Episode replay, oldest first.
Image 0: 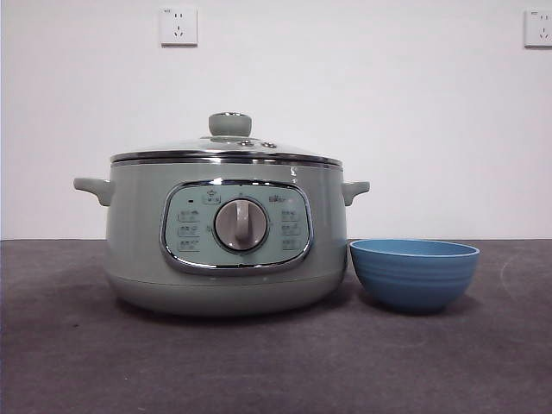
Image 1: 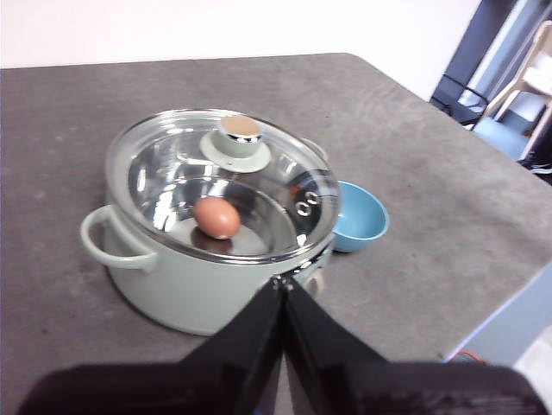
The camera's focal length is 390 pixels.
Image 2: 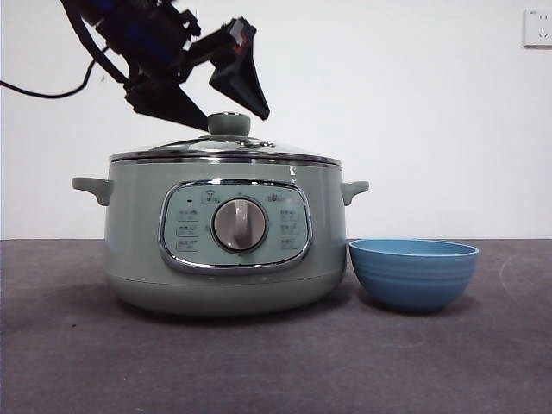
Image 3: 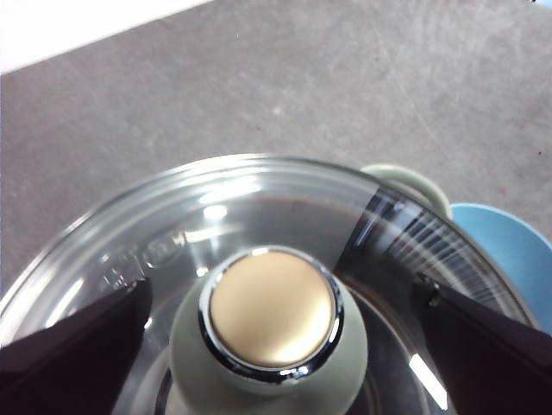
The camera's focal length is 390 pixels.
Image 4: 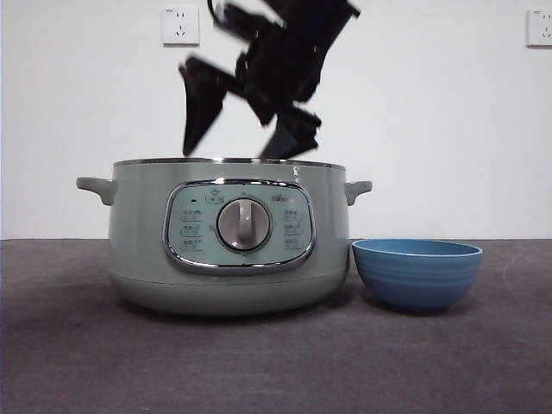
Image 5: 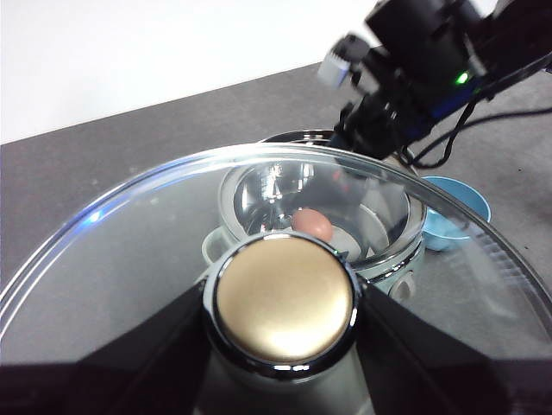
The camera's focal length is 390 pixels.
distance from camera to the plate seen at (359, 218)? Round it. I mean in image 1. 0.58 m
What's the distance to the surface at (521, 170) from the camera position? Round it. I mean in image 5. 0.68 m
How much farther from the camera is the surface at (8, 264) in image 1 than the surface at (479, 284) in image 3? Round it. 0.22 m
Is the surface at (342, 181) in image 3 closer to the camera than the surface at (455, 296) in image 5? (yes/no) yes
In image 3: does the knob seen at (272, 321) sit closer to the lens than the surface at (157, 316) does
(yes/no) yes
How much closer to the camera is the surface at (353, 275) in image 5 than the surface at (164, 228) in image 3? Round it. 0.11 m
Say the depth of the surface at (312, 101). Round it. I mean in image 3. 0.49 m
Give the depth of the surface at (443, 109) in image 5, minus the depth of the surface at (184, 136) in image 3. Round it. -0.10 m
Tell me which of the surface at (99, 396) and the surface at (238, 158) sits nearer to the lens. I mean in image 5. the surface at (99, 396)
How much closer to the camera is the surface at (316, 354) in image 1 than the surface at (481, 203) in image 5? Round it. 0.46 m
